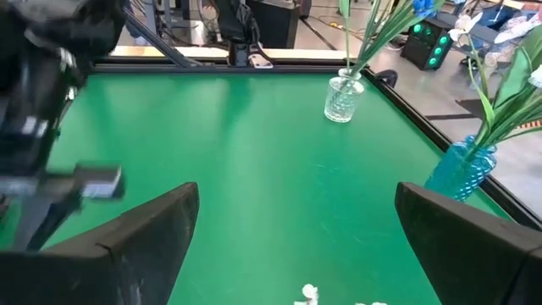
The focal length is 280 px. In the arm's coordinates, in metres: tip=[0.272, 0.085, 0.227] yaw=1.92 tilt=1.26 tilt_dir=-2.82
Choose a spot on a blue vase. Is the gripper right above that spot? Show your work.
Blue vase: at (466, 166)
Going straight down, the gripper lands: below the picture
Error right in the picture ≈ 0.249 m
Error up in the picture ≈ 0.186 m
Picture right, in the arm's axes = (cos(yaw), sin(yaw)) = (cos(1.92), sin(1.92)) = (-0.342, 0.940)
Picture up, in the arm's axes = (-sin(yaw), cos(yaw)) = (-0.940, -0.342)
Move = error right × picture right + error up × picture up = 0.249 × (-0.342, 0.940) + 0.186 × (-0.940, -0.342) = (-0.260, 0.170) m
Target = tip + move = (0.272, 0.085) + (-0.260, 0.170) = (0.012, 0.255) m
Length of the move = √((-0.260)² + 0.170²) = 0.311 m
Lined up (within 0.02 m)? 0.311 ≥ 0.02, so no
